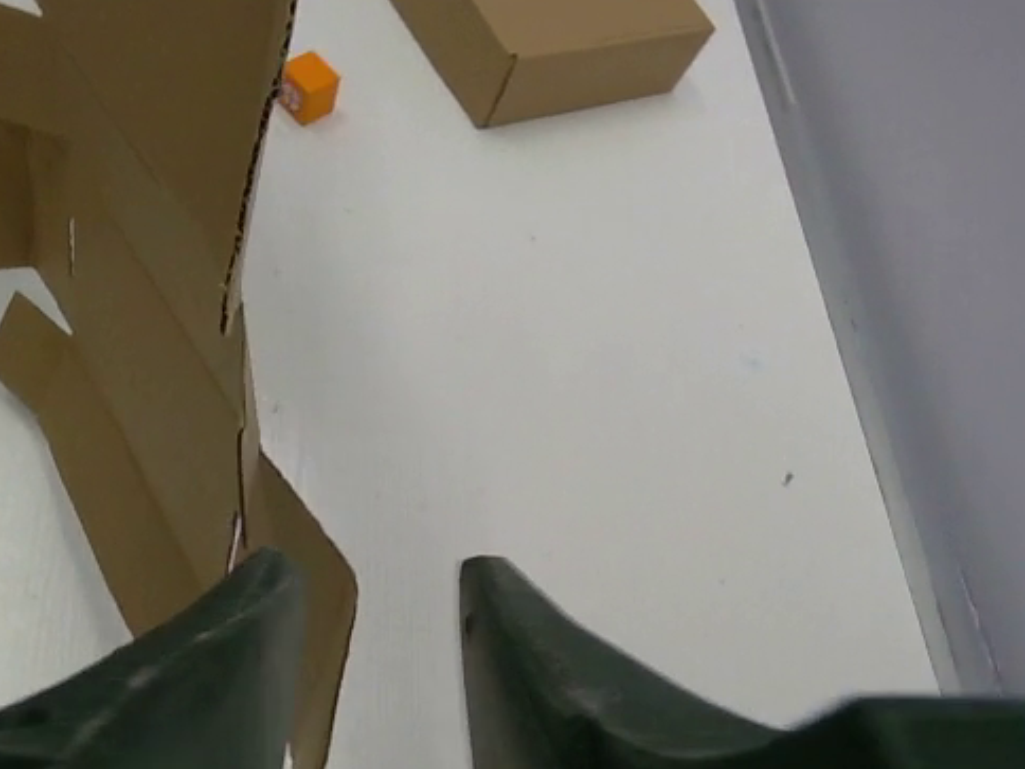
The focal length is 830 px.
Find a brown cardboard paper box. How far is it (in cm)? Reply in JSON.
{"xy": [37, 149], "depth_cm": 34.5}
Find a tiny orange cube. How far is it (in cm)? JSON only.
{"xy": [308, 90], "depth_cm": 52.5}
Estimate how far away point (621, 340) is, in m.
0.536
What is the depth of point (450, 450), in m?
0.473
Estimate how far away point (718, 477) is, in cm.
51.1
